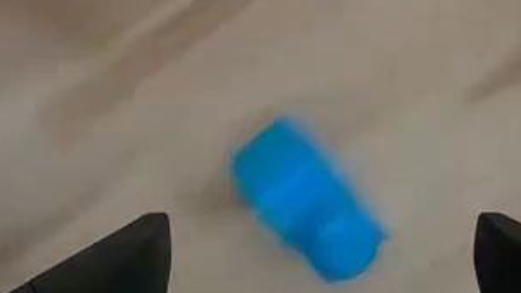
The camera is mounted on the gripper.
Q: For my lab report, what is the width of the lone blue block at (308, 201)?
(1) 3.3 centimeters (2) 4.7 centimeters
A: 1
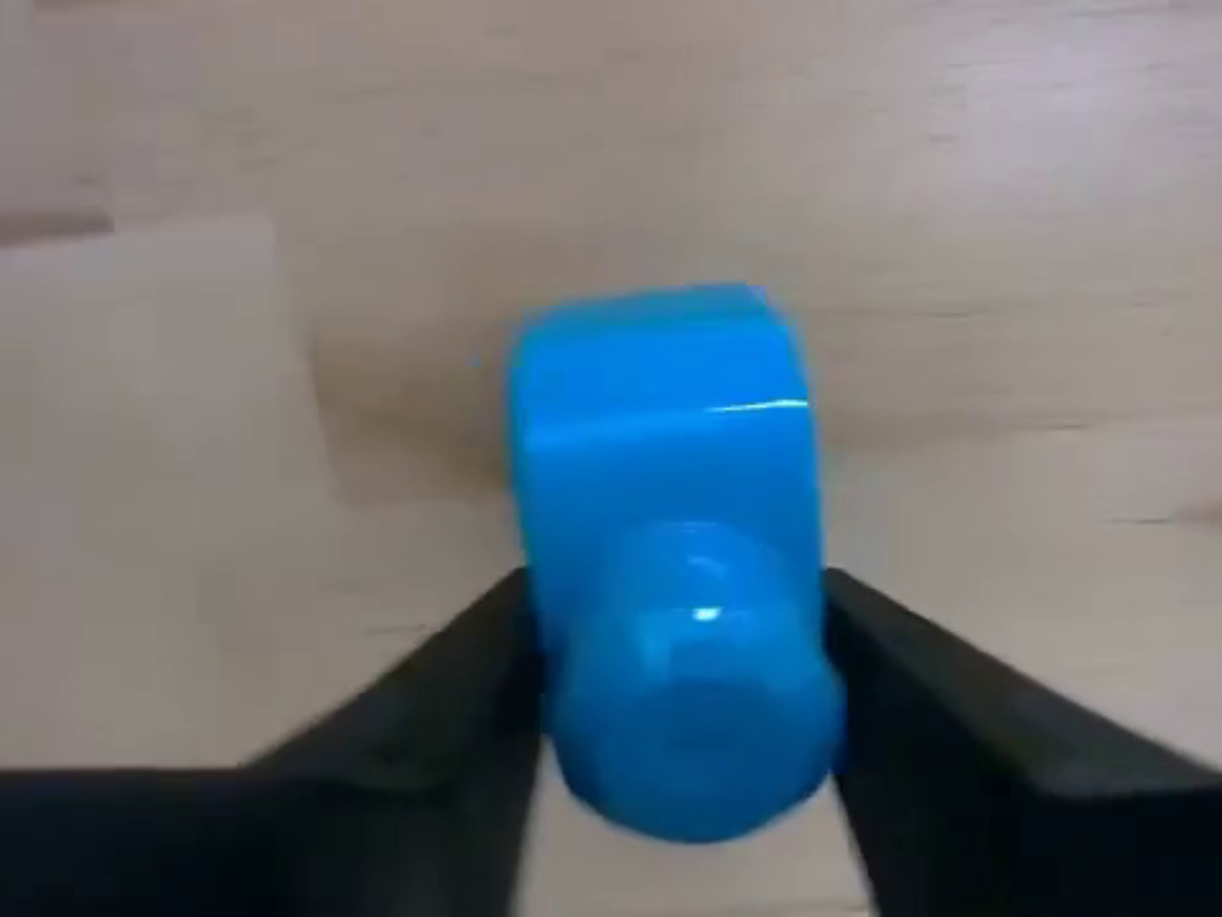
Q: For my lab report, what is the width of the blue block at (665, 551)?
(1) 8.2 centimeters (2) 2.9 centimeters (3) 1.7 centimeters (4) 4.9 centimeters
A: 2
